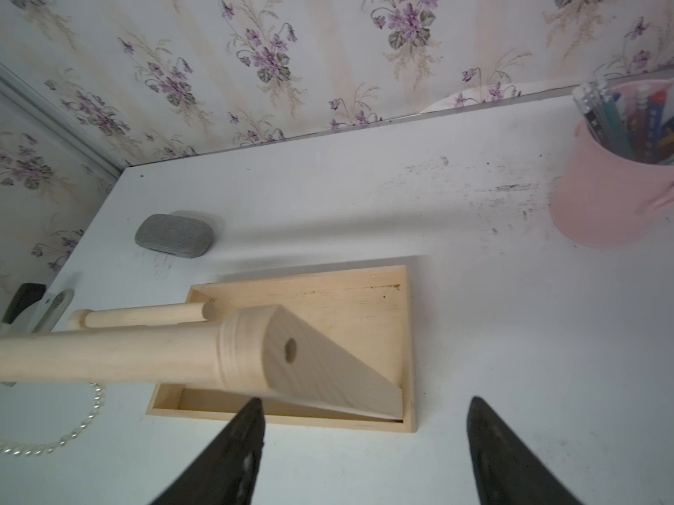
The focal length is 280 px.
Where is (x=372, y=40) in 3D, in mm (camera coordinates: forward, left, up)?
(430, -56, 304)

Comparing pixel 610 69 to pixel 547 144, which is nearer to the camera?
pixel 547 144

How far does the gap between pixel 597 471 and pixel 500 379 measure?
0.087 metres

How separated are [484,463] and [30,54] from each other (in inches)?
34.24

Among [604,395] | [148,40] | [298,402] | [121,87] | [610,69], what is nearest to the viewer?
[298,402]

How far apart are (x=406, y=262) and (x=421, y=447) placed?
0.601ft

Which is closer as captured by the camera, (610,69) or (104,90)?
(610,69)

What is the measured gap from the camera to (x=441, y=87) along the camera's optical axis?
462 mm

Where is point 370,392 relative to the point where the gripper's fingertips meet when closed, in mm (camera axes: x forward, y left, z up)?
(60, -10, -22)

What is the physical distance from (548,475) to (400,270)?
0.833 feet

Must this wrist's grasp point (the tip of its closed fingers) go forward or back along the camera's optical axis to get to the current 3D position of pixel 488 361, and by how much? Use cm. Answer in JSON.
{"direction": "forward", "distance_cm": 17.7}

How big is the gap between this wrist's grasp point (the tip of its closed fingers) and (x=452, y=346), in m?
0.230

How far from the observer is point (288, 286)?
0.376 meters

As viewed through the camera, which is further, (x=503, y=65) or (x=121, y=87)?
(x=121, y=87)

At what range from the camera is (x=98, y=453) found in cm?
38.6

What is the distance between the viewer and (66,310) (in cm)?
55.3

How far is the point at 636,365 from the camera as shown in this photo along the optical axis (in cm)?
22.8

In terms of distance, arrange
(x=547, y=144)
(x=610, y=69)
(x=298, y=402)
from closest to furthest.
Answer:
(x=298, y=402)
(x=547, y=144)
(x=610, y=69)

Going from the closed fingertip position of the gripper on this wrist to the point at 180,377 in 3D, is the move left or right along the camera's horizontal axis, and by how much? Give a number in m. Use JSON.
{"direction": "left", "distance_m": 0.056}

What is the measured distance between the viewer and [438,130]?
1.440ft

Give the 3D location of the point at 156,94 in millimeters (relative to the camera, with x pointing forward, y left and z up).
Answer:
(588, 352, 291)

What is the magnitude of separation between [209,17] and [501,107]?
469mm

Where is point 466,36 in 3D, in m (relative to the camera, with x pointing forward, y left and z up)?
(0.399, -0.191, 0.295)

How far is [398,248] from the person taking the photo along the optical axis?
36.8cm

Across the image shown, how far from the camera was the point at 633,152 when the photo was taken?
0.215 meters

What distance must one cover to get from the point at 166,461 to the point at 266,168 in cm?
42.8

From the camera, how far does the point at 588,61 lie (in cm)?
38.8
